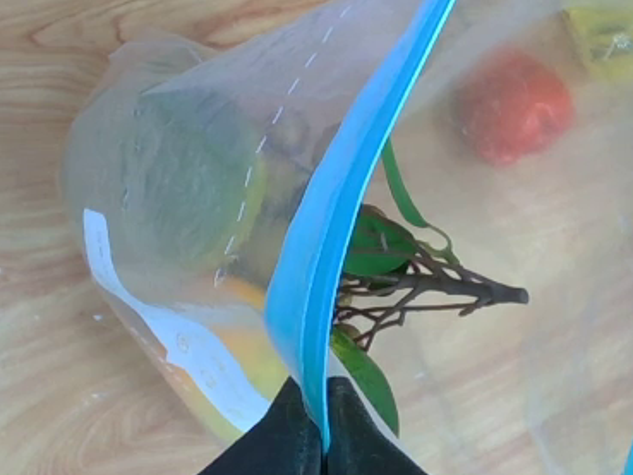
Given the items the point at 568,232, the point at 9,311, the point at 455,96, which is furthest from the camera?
the point at 568,232

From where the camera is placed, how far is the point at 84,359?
0.336 meters

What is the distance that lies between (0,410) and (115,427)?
0.183 ft

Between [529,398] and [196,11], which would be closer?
[196,11]

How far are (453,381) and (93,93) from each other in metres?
0.268

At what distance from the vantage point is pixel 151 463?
1.139 feet

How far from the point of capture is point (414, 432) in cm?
40.9

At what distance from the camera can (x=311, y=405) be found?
115mm

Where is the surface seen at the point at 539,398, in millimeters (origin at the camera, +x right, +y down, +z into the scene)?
(152, 110, 447)

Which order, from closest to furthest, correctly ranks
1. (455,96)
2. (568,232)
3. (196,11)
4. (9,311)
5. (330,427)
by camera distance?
(330,427) → (9,311) → (196,11) → (455,96) → (568,232)

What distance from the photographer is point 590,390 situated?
0.465m

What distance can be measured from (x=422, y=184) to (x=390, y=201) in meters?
0.026

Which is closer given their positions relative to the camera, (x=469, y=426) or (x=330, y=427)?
(x=330, y=427)

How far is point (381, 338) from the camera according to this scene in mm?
400

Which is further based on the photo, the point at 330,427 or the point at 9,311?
the point at 9,311

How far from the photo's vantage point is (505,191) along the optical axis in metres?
0.437

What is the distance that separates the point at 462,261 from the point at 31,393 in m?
0.260

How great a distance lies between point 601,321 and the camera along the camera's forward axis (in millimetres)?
468

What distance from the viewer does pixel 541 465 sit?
0.447 metres

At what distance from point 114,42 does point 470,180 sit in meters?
0.223

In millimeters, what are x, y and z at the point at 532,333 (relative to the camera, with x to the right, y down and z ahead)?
(146, 65, 445)

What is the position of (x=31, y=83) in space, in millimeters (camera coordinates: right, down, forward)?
(-137, -74, 330)

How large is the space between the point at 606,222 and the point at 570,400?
0.420ft
